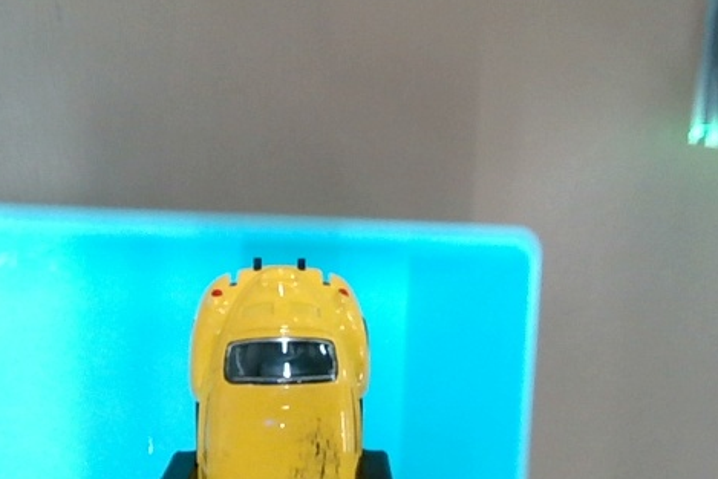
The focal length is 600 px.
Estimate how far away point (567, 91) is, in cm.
39.9
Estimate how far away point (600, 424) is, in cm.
43.1
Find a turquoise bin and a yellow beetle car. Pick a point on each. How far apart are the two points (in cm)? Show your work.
Turquoise bin: pixel (6, 391), depth ~ 28.2 cm
Yellow beetle car: pixel (279, 436), depth ~ 13.5 cm
Offset across the image ~ 14.2 cm
Depth offset = 28.2 - 13.5 = 14.7 cm
Distance = sqrt(offset across the image**2 + depth offset**2) = sqrt(14.2**2 + 14.7**2) = 20.4 cm
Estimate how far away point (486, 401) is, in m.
0.306
